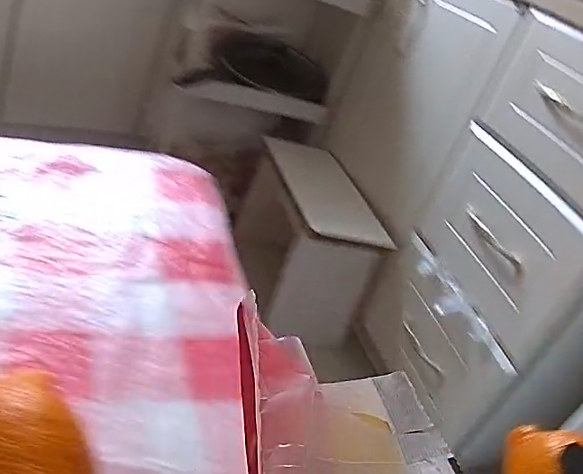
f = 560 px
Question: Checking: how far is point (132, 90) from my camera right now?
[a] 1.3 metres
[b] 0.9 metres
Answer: a

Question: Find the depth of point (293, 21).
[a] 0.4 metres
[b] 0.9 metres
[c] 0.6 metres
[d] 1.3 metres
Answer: d

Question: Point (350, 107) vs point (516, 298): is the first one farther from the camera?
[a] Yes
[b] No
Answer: a

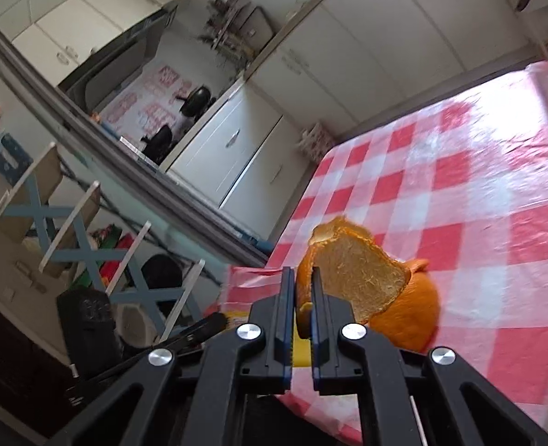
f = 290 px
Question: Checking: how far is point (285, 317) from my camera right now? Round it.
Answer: 0.1 metres

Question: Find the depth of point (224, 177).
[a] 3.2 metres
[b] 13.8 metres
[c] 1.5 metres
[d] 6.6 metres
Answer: c

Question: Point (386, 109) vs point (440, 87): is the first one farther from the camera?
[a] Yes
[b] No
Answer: a

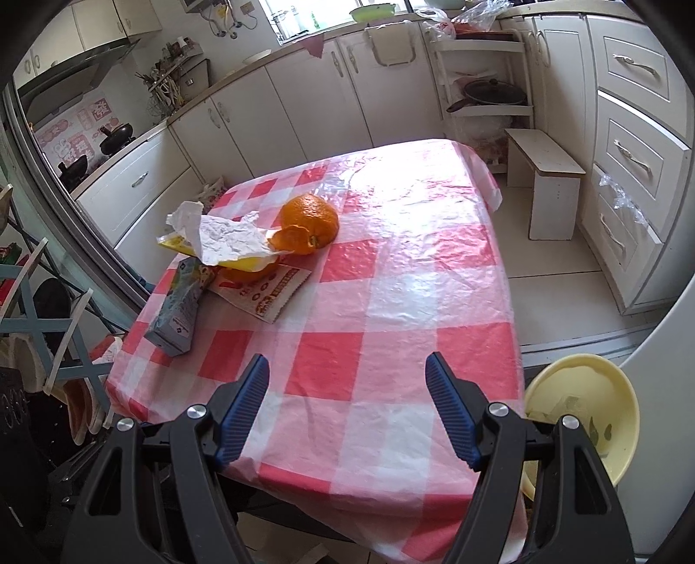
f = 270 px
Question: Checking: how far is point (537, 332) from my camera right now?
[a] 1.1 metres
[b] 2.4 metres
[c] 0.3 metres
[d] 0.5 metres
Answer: d

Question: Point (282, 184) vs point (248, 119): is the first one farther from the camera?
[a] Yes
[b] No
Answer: b

